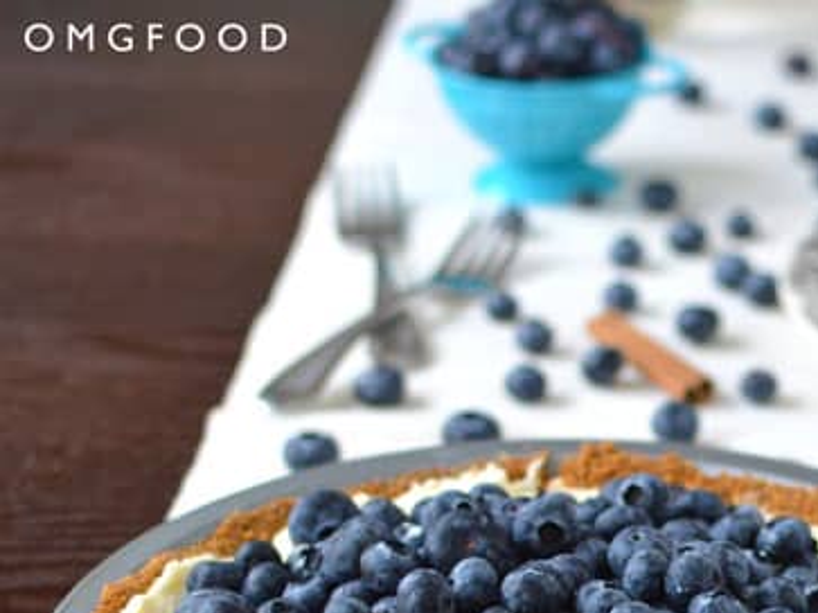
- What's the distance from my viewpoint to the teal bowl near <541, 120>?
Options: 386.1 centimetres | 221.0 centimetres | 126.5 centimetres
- 126.5 centimetres
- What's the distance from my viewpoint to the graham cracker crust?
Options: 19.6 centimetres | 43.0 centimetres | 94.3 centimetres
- 94.3 centimetres
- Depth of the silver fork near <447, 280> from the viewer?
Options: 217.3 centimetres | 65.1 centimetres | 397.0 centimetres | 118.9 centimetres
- 118.9 centimetres
